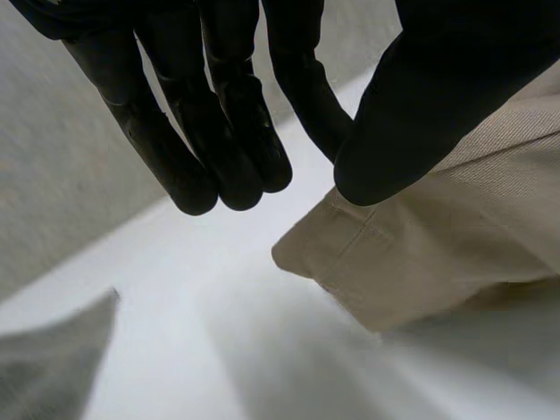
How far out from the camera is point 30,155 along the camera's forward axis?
0.55m

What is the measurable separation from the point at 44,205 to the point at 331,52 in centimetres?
62.9

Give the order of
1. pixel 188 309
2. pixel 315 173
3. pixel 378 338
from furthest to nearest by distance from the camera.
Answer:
pixel 315 173, pixel 188 309, pixel 378 338

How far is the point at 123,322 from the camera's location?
1.305 feet

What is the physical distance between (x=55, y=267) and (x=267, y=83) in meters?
0.52

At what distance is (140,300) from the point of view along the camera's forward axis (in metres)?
0.42

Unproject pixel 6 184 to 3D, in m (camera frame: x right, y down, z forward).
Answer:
(-0.431, -0.040, 0.549)

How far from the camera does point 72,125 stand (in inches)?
22.35

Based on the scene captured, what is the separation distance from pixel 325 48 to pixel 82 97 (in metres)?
0.48

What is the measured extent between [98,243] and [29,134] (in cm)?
20.6

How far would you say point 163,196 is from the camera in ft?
2.17

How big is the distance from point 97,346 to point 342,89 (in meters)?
0.69

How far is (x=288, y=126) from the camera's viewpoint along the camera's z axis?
2.426ft

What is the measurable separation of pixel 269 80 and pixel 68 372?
0.58 m

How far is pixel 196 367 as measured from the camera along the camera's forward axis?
1.001 ft

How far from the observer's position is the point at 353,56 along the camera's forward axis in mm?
783

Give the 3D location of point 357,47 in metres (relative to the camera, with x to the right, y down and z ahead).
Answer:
(0.174, -0.362, 0.783)

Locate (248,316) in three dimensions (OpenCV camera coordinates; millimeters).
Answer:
(-30, 102, 333)

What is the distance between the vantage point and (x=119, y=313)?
1.366 ft

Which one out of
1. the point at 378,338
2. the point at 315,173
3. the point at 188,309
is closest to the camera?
the point at 378,338

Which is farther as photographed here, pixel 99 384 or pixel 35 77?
pixel 35 77

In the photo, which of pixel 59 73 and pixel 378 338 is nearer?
pixel 378 338
